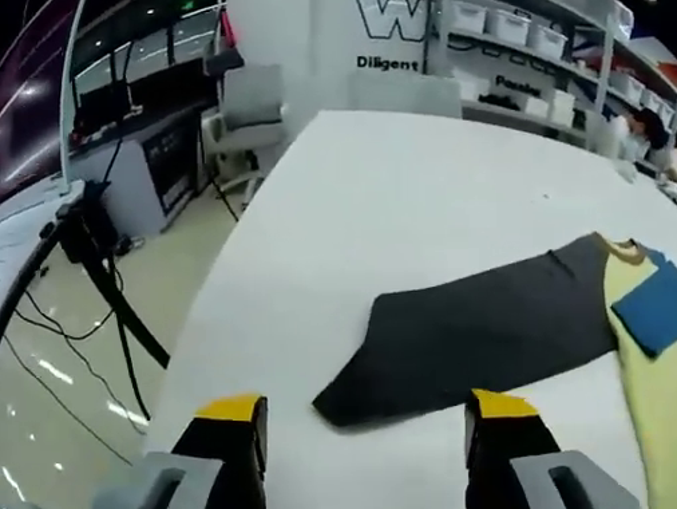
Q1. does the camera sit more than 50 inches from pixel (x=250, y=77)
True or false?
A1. True

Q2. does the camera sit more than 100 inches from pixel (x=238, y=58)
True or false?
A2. False

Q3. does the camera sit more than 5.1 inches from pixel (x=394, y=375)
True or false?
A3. True

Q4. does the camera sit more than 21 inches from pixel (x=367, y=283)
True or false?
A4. False

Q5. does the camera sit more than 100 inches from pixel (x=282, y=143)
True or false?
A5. False

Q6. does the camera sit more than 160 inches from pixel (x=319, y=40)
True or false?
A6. False

